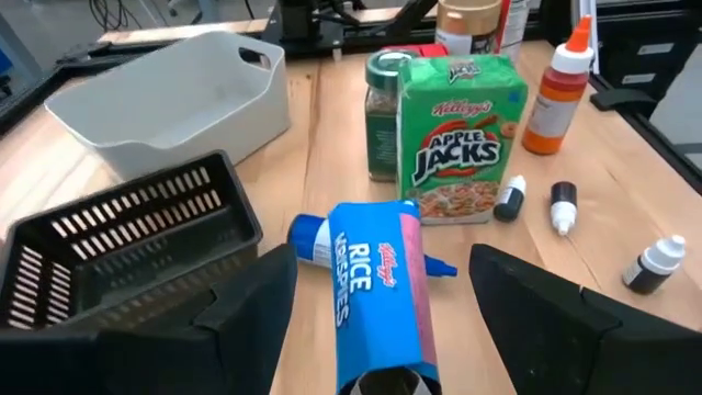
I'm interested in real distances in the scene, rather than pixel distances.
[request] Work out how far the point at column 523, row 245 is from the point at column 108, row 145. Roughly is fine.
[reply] ~325 mm
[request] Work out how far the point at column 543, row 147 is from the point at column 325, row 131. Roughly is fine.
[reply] ~222 mm
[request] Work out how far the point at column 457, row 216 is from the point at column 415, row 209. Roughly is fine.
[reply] ~153 mm
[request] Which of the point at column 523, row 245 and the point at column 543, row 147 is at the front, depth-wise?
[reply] the point at column 523, row 245
